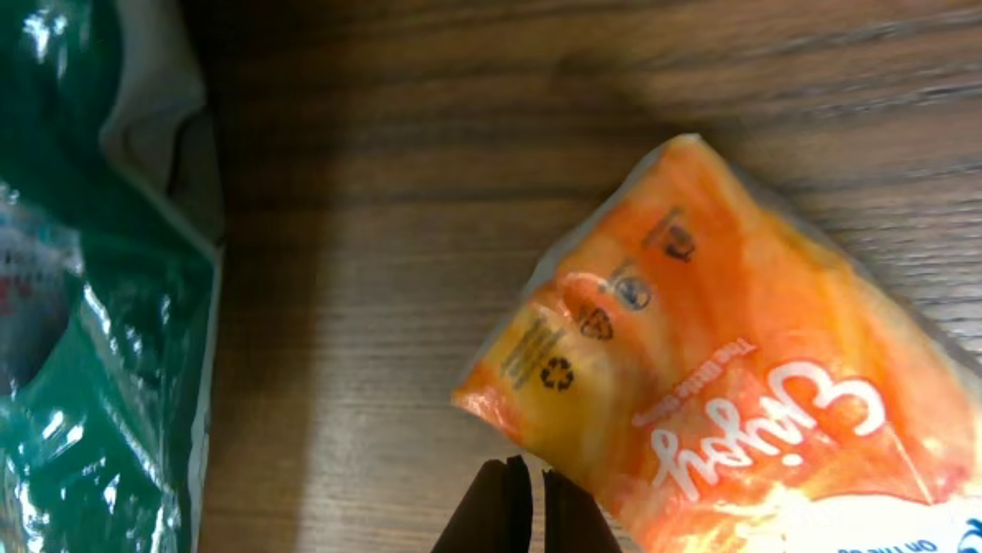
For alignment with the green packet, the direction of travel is left.
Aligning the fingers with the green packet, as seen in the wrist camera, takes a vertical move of 4.9 cm up.
